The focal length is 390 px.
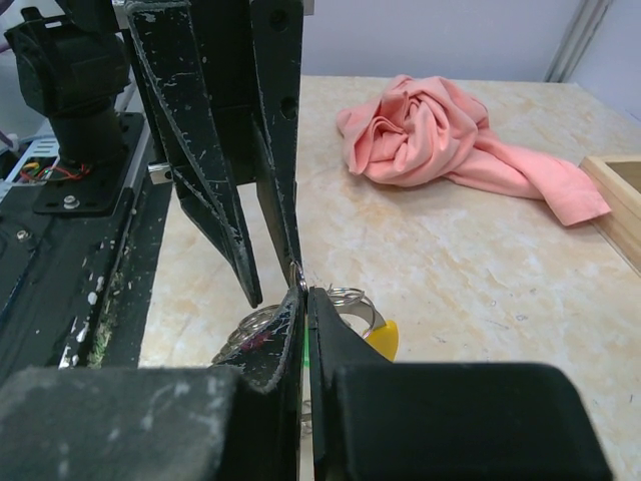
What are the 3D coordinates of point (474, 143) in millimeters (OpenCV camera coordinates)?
(181, -117, 459)

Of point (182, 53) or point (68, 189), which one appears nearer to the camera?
point (182, 53)

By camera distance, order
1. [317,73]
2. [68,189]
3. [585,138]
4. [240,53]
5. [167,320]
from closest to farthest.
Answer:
[240,53]
[167,320]
[68,189]
[585,138]
[317,73]

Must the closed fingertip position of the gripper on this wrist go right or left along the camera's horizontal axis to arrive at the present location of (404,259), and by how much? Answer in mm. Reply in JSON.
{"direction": "right", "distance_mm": 83}

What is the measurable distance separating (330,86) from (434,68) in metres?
0.237

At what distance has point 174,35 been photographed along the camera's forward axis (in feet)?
0.452

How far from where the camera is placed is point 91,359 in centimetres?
29.4

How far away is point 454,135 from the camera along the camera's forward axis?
44.2cm

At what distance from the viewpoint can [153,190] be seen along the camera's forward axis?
439 mm

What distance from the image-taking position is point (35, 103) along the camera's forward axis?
0.361 metres

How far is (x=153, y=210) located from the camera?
41.7 cm

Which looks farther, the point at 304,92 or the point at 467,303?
the point at 304,92

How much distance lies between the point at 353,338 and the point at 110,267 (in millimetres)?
315

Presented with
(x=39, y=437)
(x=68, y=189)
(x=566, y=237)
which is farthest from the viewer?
(x=566, y=237)

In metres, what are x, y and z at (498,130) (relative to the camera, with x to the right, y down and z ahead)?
(0.264, -0.168, 0.578)

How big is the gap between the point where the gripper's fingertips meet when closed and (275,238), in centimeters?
4.6

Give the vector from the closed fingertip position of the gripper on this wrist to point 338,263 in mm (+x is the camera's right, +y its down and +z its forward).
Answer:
(20, -2, 215)

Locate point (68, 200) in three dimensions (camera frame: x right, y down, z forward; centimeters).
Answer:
(-24.1, -4.1, 37.2)

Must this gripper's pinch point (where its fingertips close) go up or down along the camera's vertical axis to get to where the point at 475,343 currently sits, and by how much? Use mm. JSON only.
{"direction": "down", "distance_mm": 60}

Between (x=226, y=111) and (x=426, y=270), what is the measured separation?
0.250m

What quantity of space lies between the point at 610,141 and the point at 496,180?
280 mm

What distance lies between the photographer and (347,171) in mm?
469

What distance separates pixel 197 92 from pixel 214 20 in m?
0.029

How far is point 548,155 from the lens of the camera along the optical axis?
1.488 feet

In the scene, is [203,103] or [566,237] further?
[566,237]

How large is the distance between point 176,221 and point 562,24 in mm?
777

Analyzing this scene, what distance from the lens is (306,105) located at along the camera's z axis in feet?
1.919
